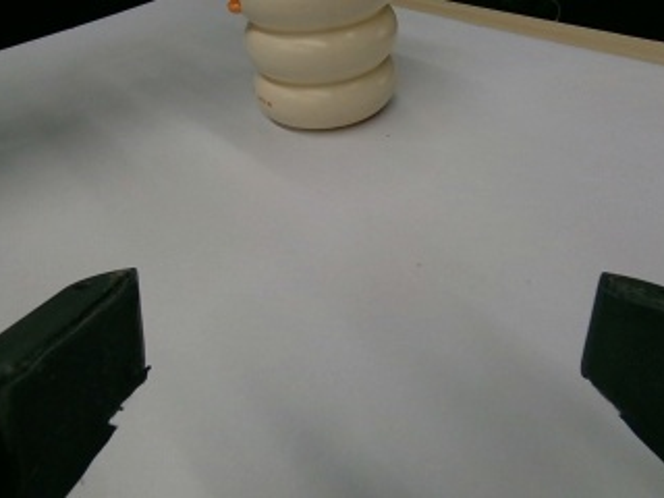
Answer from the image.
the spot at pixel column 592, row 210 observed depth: 9.1 in
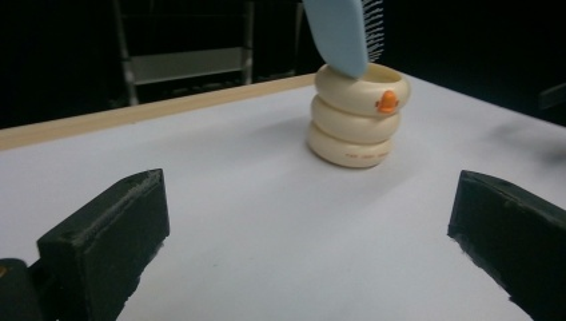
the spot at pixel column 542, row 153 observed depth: 16.7 in
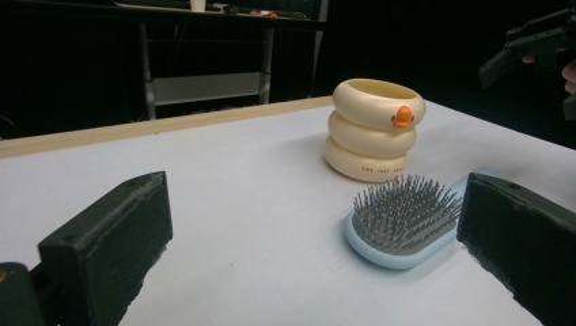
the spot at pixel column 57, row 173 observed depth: 11.5 in
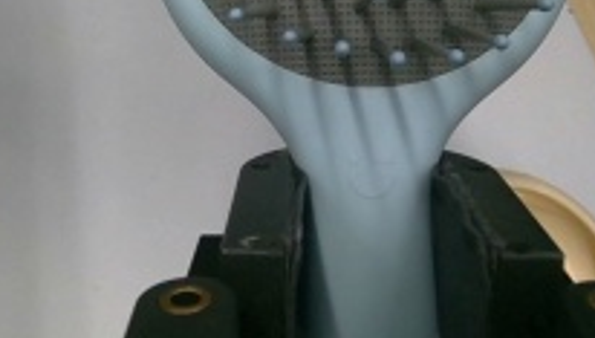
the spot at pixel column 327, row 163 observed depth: 3.3 in
